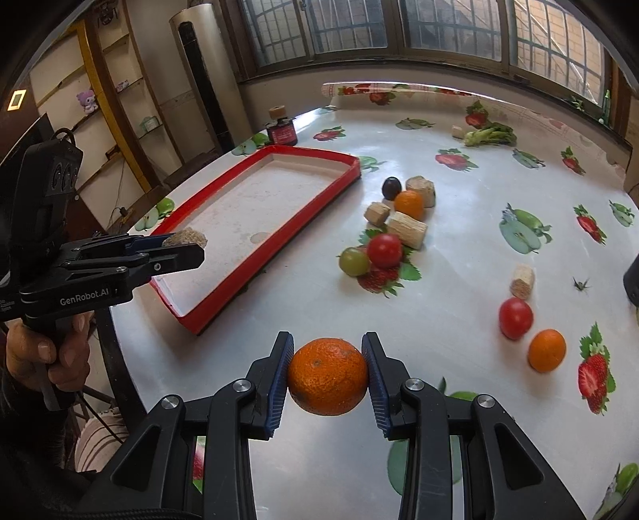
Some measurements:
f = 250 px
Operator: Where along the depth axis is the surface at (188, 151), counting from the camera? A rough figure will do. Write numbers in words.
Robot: One hundred seventy-five centimetres
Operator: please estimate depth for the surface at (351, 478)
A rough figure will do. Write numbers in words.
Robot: Thirteen centimetres
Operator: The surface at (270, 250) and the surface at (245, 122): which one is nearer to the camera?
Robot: The surface at (270, 250)
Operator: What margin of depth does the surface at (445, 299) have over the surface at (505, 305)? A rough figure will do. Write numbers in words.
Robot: Four centimetres
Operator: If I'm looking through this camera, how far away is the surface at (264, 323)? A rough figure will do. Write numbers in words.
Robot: Twenty-two centimetres
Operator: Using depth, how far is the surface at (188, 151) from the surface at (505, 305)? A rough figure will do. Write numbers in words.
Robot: Two hundred thirty-nine centimetres
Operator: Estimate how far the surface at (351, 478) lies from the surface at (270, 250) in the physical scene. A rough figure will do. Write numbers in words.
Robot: Twenty-two centimetres
